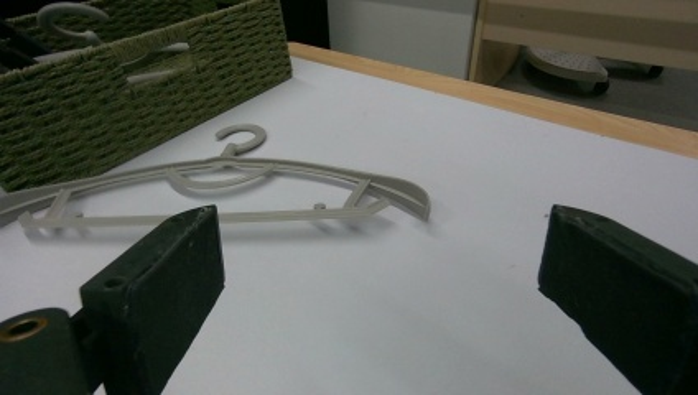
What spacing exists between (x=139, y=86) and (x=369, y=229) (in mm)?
307

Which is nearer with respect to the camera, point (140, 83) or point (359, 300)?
point (359, 300)

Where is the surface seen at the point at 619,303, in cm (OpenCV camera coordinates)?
(5.4, 2.1, 7.1)

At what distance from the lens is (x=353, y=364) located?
223 mm

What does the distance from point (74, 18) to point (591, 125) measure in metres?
0.72

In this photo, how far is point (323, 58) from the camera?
25.33 inches

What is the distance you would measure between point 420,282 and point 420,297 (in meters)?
0.01

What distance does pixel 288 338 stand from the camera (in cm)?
24.0

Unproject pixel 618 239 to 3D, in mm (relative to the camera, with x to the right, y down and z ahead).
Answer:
(56, 9, 73)

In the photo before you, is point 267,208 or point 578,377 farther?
point 267,208

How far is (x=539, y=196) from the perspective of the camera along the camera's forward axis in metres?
0.32

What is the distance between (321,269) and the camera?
0.28 meters

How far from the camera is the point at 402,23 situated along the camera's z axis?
152.3cm

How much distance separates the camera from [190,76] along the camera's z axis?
43.6 cm

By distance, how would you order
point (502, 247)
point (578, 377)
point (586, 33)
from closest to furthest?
point (578, 377) < point (502, 247) < point (586, 33)

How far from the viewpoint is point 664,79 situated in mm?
1655

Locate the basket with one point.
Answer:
[124,91]

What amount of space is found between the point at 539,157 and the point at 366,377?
10.97 inches
